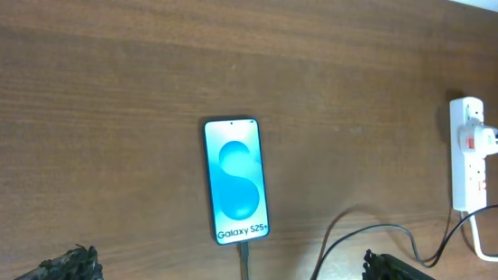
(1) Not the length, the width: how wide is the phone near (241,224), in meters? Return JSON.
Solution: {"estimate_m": 0.073}
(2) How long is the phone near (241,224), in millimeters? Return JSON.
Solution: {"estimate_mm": 158}
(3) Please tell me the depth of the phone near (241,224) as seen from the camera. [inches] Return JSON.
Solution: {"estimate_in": 15.0}
